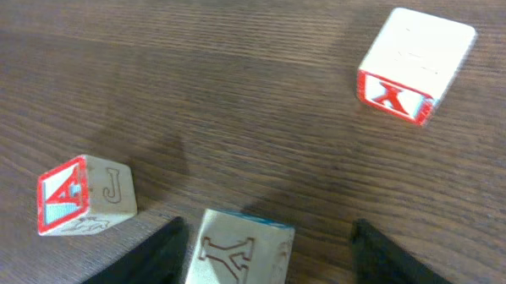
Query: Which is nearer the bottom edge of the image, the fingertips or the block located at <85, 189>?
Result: The fingertips.
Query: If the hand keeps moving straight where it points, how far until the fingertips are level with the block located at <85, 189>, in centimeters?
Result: Approximately 3.1 cm.
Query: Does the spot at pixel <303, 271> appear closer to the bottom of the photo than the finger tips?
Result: Yes.
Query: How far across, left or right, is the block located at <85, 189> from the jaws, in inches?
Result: Left 3.3 in.
